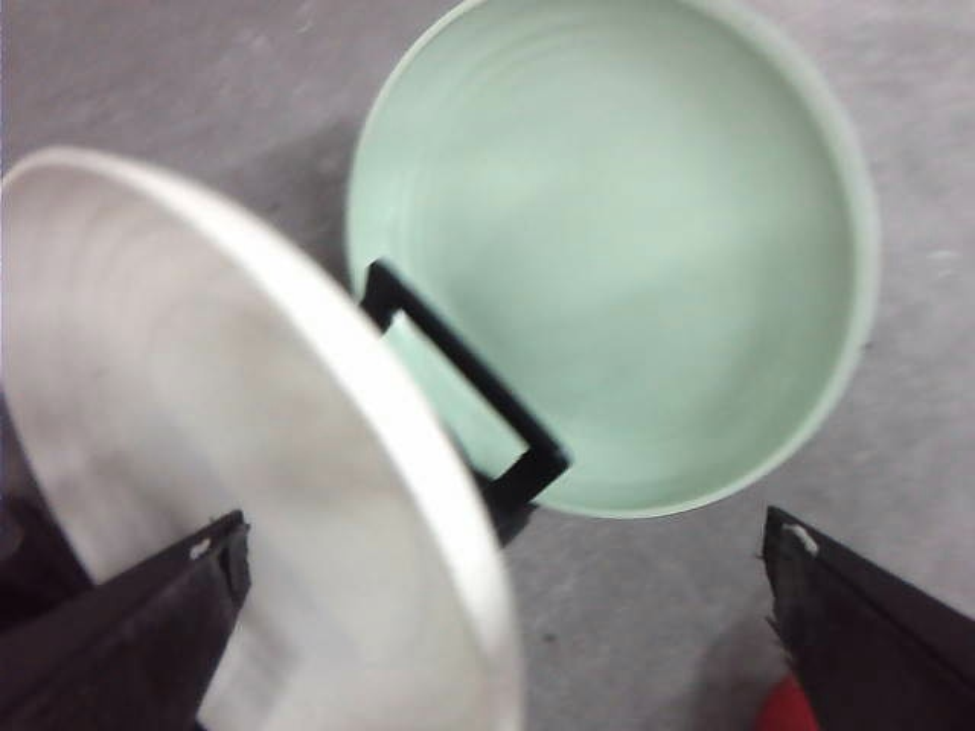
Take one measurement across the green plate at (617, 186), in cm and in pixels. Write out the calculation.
Real span: about 19.6 cm
Edge pixels: (349, 258), (876, 258)
Apparent span = 876 - 349 = 527 px
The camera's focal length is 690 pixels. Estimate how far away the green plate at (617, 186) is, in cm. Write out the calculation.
Depth = focal length * real span / apparent span = 690 * 19.6 / 527 = 25.7 cm
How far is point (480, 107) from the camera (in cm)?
27.5
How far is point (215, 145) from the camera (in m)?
0.358
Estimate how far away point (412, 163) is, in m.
0.287
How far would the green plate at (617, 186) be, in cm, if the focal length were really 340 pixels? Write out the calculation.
Depth = focal length * real span / apparent span = 340 * 19.6 / 527 = 12.6 cm
